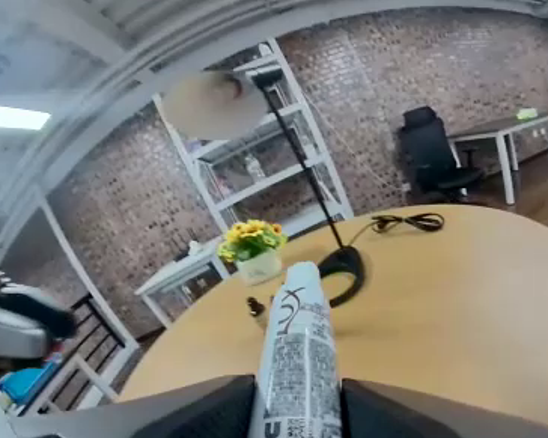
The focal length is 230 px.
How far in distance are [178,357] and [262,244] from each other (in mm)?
362

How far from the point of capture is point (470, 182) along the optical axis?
5.111 ft

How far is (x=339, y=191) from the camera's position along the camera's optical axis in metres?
1.772

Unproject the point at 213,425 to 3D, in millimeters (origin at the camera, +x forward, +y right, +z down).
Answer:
(60, -24, 72)

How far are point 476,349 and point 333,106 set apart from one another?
8.223 ft

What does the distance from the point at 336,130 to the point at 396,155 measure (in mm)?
724

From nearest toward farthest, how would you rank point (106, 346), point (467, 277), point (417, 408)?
1. point (417, 408)
2. point (467, 277)
3. point (106, 346)

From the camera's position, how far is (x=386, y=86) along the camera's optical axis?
2.196 meters

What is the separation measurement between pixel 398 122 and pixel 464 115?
972 millimetres

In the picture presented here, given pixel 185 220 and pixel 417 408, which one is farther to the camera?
pixel 185 220

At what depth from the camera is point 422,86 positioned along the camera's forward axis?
2165mm

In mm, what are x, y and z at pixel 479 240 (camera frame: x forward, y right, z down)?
(330, 388, 23)

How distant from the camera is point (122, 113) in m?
2.265

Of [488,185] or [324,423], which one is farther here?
[488,185]

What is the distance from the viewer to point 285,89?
2.233 metres

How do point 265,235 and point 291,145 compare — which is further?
point 265,235

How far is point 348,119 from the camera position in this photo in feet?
7.451

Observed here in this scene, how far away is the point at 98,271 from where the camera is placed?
8.568 ft

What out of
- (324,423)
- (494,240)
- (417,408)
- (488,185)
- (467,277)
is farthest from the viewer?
(488,185)

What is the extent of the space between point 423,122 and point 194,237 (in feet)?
8.684

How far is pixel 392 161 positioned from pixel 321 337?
2645mm

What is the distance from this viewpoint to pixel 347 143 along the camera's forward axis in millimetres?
2309

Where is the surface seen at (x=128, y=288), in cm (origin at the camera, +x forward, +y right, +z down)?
(263.5, -191.4, 82.3)
